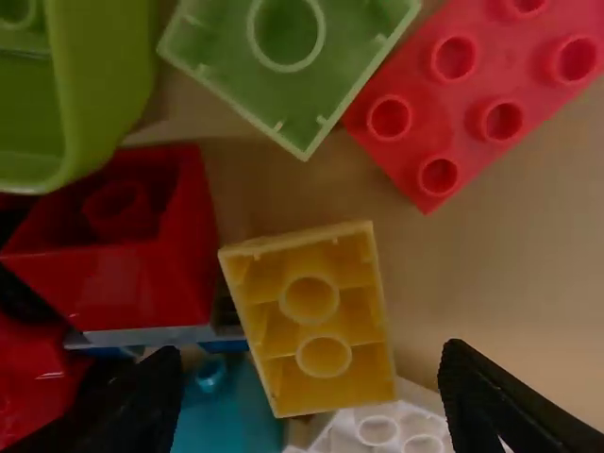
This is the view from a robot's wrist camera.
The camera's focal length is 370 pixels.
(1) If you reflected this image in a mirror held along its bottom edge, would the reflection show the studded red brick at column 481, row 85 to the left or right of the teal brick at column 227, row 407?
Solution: right
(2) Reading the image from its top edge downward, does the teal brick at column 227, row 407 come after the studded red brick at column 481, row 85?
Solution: yes
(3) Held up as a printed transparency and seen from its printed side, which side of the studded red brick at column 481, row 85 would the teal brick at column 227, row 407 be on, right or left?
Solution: left
